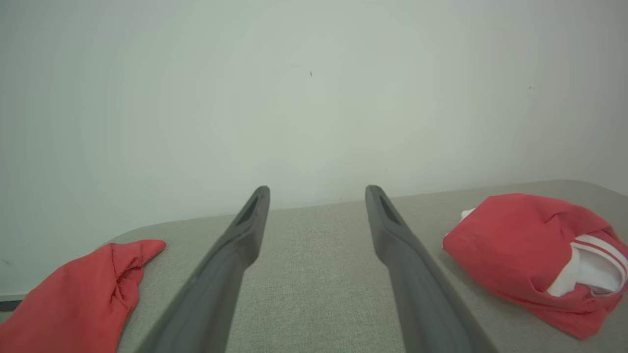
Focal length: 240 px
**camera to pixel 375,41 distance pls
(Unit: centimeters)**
About 52.8 cm

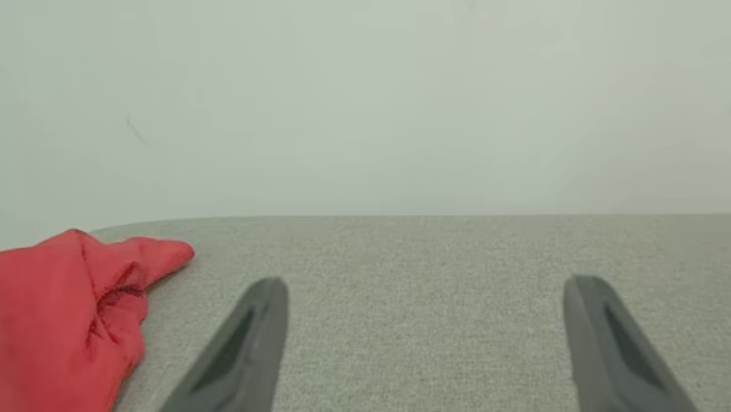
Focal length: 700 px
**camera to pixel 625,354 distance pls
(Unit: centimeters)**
About 8.9 cm

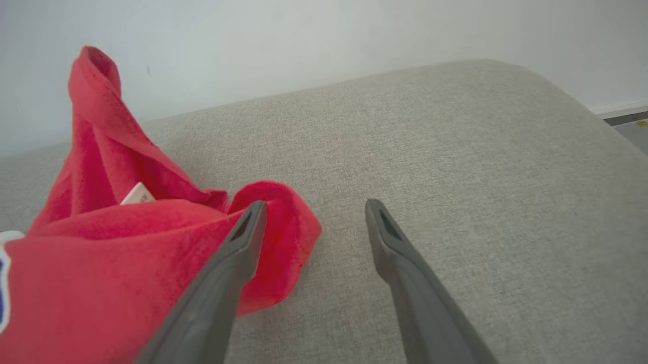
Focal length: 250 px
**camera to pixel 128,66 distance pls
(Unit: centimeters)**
About 34.2 cm

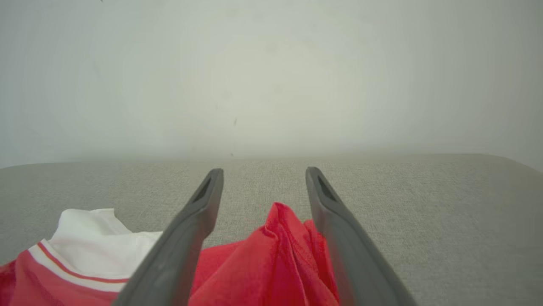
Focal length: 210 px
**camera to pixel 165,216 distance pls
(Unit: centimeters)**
About 26.9 cm

